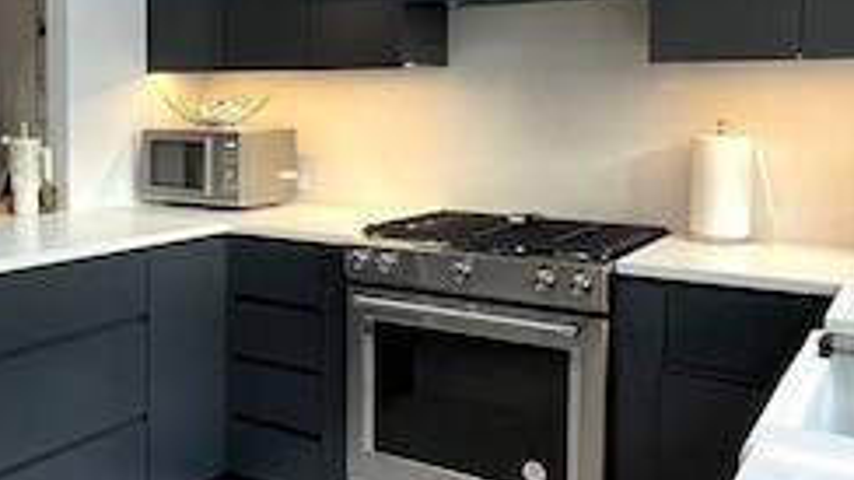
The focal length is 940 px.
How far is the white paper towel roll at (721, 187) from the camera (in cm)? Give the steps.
Edges: (723, 130), (719, 243)
True span: about 31.7 cm
Span in the image = sqrt((723 - 719)^2 + (243 - 130)^2) = 113 px
Depth = focal length * true span / span in the image = 940 * 31.7 / 113 = 263.7 cm
